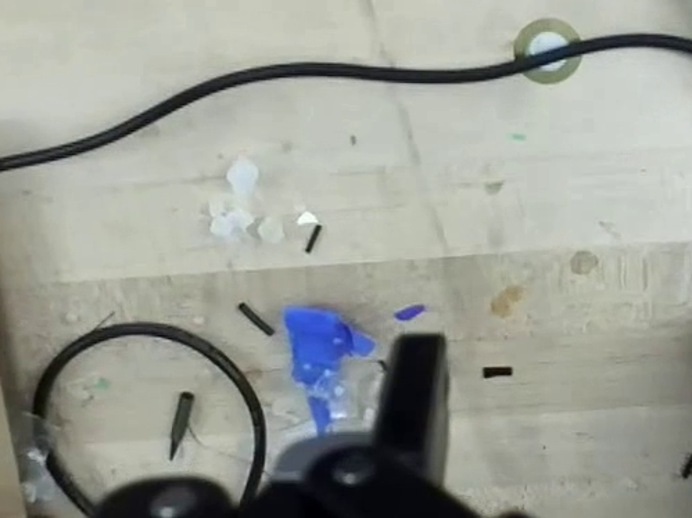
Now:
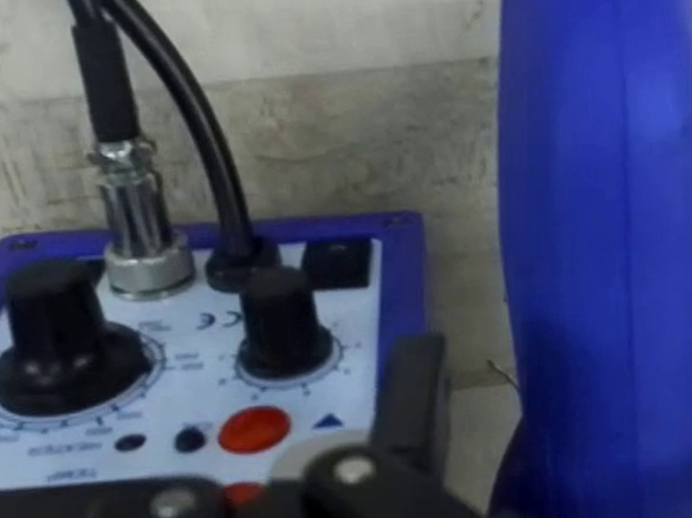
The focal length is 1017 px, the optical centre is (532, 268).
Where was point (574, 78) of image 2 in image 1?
out of view
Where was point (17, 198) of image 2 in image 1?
out of view
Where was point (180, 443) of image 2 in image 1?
out of view
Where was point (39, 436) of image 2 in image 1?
out of view
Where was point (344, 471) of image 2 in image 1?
on the gripper
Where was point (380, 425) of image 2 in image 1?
on the gripper
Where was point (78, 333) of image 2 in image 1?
out of view
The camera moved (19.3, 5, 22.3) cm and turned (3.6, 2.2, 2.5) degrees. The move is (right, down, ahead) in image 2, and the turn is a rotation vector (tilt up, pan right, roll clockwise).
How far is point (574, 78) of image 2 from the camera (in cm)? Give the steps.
Same point in image 1: out of view, so can't triangulate
Estimated depth ≈ 15.7 cm
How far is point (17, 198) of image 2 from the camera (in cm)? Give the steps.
Same point in image 1: out of view, so can't triangulate
Estimated depth ≈ 24.3 cm
